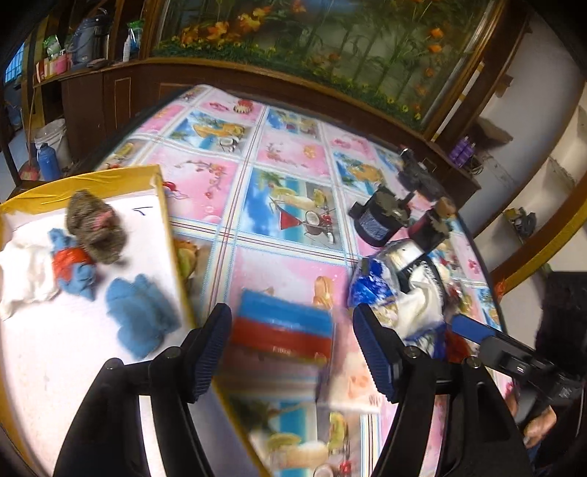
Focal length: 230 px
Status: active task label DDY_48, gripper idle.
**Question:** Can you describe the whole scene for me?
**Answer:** A gripper with black fingers is held over a table with a colourful cloth. A white container with a yellow rim sits on the left with crumpled items inside, while dark metallic objects, bunched-up fabric and other things lie on the right. Behind the table are wooden panelling and a display of plants and orange flowers.

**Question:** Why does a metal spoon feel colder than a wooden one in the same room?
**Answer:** Metal conducts heat away from your hand faster than wood does, so it feels colder even at the same temperature.

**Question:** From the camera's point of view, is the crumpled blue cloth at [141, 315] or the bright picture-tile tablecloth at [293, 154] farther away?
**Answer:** The bright picture-tile tablecloth

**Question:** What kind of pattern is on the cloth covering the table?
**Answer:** It has a grid of pink and blue squares with colourful pictures, including fruit and drinks.

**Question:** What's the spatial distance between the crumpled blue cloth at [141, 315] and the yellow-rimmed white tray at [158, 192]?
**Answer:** 12.3 cm

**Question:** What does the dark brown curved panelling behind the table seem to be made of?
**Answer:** Dark, polished wood

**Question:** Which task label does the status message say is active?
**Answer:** The active task label is DDY_48.

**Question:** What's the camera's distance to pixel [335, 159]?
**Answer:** 42.2 cm

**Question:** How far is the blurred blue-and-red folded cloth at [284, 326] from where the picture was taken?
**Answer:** 17.4 cm

